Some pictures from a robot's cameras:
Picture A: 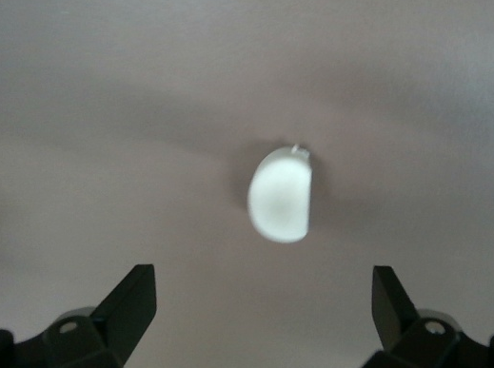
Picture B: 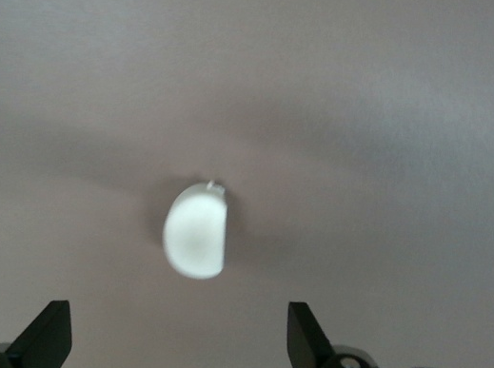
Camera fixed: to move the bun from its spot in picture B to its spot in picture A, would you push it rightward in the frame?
yes
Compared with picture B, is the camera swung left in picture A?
yes
